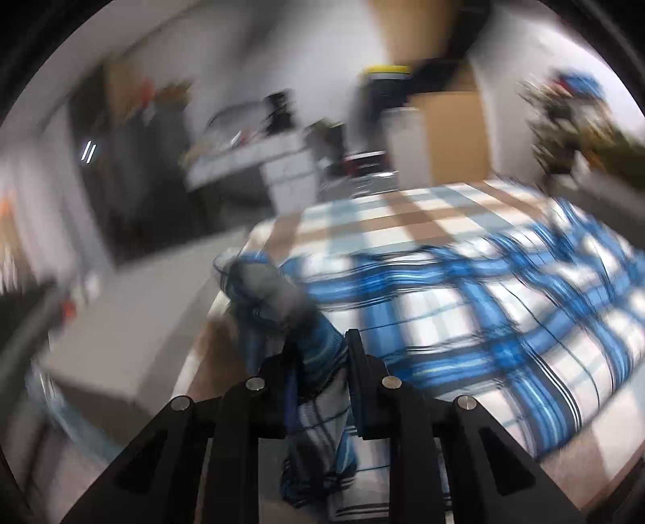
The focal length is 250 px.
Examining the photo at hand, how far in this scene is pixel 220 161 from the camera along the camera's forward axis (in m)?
1.445

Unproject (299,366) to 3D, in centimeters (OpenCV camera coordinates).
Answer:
(-1.0, 3.8, 9.8)

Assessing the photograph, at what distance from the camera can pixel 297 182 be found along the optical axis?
1563 millimetres

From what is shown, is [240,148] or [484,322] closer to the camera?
[484,322]

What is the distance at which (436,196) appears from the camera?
0.491 metres

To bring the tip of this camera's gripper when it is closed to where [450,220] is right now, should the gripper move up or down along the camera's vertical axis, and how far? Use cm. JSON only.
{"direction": "up", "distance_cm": 12.7}

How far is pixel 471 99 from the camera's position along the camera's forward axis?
4.861 feet

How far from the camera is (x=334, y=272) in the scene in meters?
0.230

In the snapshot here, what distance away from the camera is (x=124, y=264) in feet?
5.995

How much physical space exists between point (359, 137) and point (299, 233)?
5.581 ft

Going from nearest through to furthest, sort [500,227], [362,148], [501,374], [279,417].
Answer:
1. [279,417]
2. [501,374]
3. [500,227]
4. [362,148]

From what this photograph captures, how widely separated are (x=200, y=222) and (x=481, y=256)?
6.154 feet

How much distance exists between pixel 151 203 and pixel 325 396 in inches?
81.94

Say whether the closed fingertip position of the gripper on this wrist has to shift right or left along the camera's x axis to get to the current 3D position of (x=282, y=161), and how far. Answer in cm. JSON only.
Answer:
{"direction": "left", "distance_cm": 26.5}

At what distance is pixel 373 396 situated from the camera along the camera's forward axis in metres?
0.076

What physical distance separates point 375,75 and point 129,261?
2551 mm

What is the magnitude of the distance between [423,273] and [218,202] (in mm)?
1814

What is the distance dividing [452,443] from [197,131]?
233.6cm

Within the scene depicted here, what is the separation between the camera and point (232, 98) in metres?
1.561

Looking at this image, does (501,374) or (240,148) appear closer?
(501,374)

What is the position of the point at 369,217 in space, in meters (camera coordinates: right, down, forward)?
(0.089, -0.110, 0.457)

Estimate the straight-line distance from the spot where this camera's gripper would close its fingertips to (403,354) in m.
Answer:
0.058

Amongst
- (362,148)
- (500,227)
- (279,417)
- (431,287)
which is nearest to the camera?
(279,417)

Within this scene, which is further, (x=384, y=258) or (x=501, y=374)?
(x=384, y=258)

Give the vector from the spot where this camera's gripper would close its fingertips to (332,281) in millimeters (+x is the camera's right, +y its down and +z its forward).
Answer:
(9, -30, 91)

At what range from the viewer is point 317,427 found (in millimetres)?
107

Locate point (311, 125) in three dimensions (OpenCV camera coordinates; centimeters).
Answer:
(-8.8, -108.8, 156.4)
